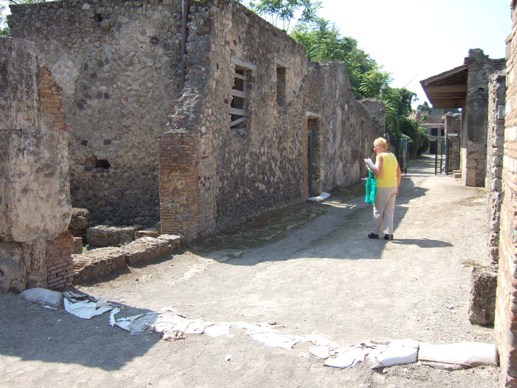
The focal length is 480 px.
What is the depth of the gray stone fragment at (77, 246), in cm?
758.2
